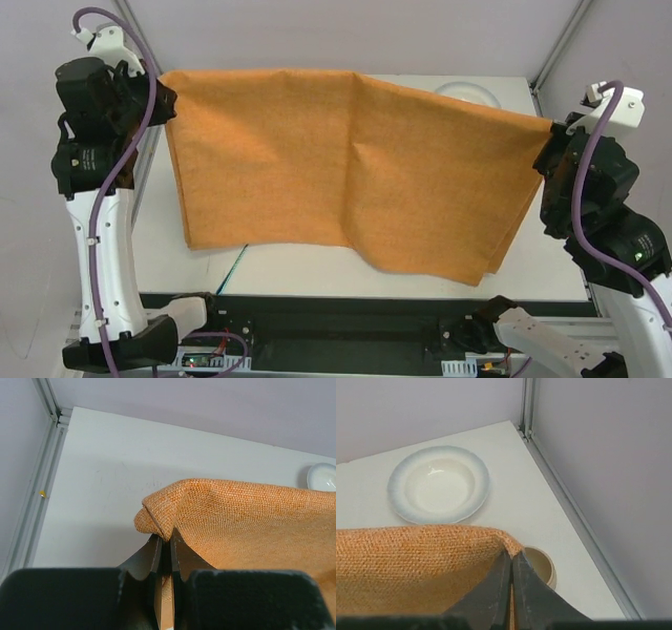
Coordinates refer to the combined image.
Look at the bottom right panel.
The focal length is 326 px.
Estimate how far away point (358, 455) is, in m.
0.737
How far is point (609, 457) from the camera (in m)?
0.564
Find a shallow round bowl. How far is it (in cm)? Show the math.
Location: (440, 485)
Edges: (388, 484), (488, 484)
Apparent span = 488 - 388 = 100 px
True span ≈ 20.5 cm
Depth = focal length · true span / apparent span = 326 · 20.5 / 100 = 66.8 cm
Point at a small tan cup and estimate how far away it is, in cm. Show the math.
Location: (541, 565)
Edges: (530, 546), (556, 584)
Apparent span = √((556 - 530)² + (584 - 546)²) = 46 px
True span ≈ 7.4 cm
Depth = focal length · true span / apparent span = 326 · 7.4 / 46 = 52.4 cm
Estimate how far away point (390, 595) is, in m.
0.150
